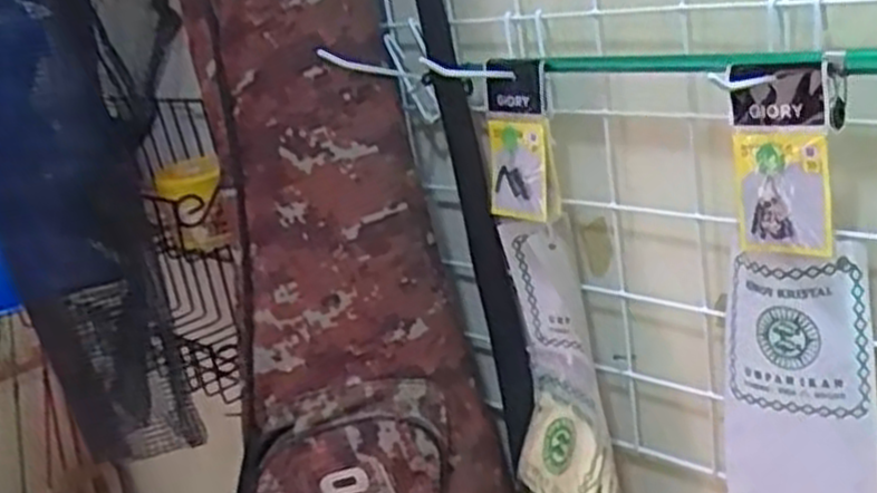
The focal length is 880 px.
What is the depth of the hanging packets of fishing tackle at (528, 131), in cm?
55.4
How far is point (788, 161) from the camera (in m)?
0.43
